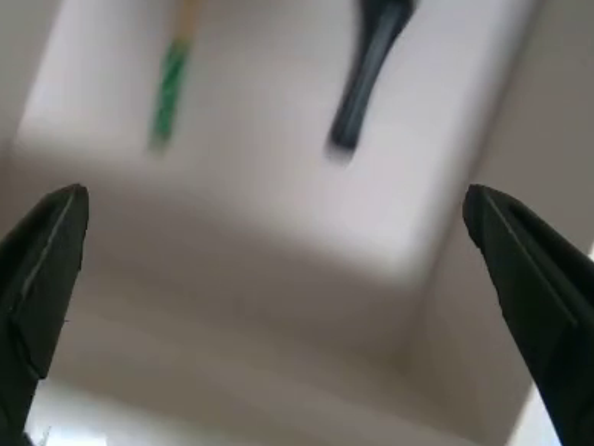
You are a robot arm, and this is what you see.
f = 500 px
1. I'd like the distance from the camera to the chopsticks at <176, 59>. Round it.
36 centimeters
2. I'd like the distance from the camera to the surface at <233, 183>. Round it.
39 centimeters
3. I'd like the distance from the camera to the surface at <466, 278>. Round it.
37 centimeters
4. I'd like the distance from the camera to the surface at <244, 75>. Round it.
38 centimeters
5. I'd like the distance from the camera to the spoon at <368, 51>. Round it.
37 centimeters
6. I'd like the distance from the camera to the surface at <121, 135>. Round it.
36 centimeters
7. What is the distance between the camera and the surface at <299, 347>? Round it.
39 centimeters
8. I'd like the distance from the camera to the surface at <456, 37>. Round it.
39 centimeters
